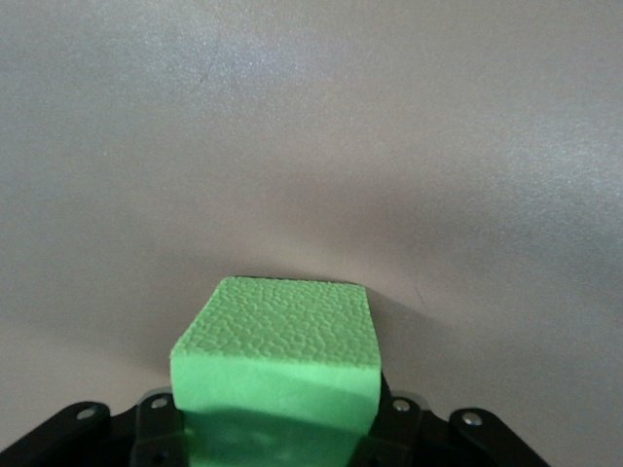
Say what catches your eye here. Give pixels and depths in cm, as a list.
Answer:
- green block (277,365): 10.2 cm

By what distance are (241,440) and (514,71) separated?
148mm

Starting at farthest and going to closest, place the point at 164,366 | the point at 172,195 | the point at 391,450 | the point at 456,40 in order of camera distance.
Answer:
1. the point at 164,366
2. the point at 172,195
3. the point at 456,40
4. the point at 391,450

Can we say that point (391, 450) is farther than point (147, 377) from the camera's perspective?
No

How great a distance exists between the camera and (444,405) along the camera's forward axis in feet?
0.55

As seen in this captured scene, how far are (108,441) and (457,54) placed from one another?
0.16m

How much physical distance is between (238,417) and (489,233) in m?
0.11

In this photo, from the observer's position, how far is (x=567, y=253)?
0.14m

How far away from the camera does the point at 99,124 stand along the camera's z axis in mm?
151

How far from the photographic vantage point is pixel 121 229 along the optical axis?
0.16 metres

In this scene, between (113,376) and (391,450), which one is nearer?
(391,450)

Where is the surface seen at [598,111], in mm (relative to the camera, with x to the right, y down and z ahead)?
(98, -44, 130)

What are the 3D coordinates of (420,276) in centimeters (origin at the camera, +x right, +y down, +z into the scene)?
(4.3, 1.6, 15.3)

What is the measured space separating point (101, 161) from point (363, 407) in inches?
5.45

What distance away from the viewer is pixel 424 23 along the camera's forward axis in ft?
0.42

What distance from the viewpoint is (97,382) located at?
0.19 meters

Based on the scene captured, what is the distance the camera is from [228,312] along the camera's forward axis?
12.8cm

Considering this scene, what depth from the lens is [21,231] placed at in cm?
16.8
